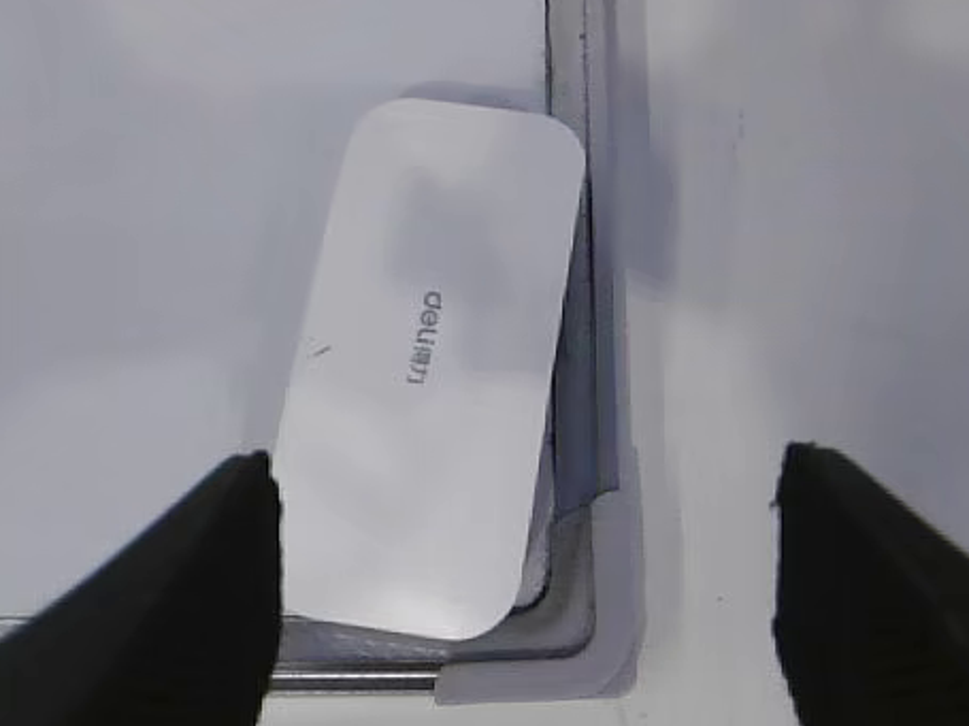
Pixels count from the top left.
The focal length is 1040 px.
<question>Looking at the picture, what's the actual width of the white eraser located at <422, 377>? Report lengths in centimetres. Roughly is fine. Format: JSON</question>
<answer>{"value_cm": 6}</answer>
